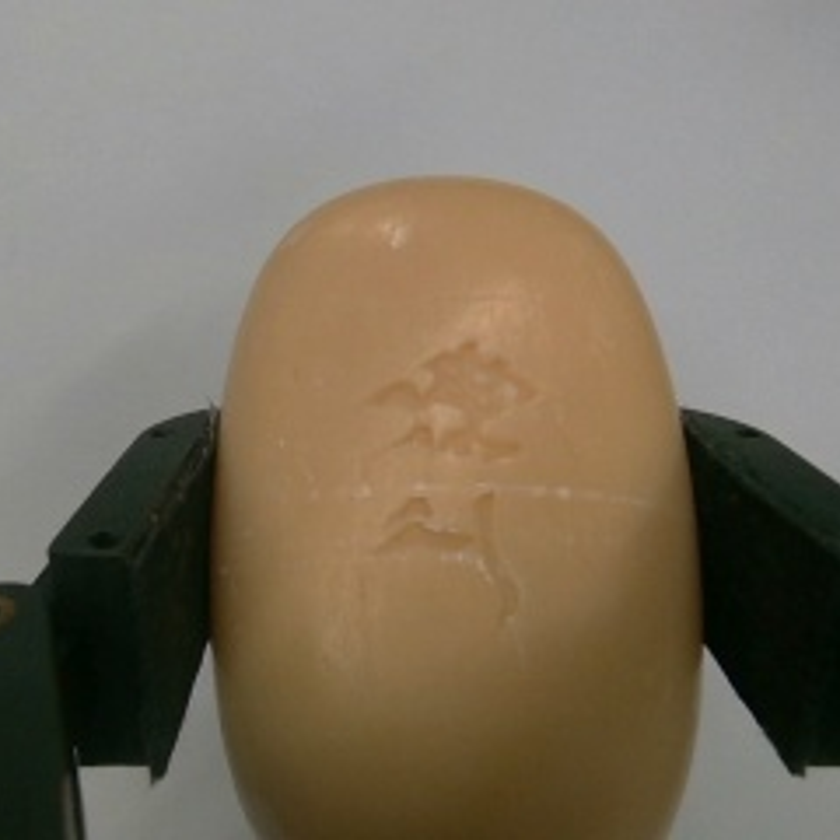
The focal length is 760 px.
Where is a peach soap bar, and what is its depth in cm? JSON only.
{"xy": [453, 554], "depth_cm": 7.4}
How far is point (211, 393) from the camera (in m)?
0.187
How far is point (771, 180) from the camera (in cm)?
21.1
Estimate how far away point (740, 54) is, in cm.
23.2
